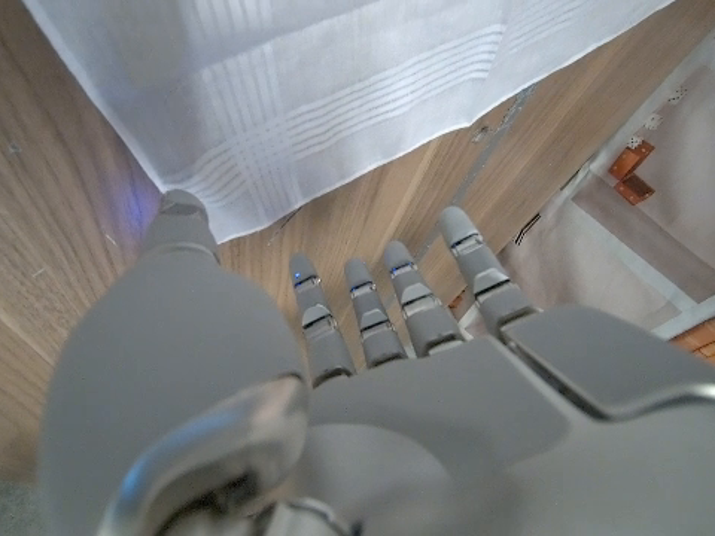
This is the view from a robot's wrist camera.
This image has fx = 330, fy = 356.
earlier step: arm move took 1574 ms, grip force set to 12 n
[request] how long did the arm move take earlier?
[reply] 1574 ms
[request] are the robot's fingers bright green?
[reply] no, they're grey
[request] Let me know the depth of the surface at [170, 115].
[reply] 131 millimetres
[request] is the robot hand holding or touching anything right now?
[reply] its thumb looks to be at the corner of the white cloth, but the other fingers aren't holding anything.
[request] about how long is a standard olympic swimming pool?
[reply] 50 metres
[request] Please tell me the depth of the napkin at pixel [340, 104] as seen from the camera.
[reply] 179 millimetres
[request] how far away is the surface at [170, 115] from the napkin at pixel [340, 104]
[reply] 86 millimetres
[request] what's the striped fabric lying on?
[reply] a wooden surface
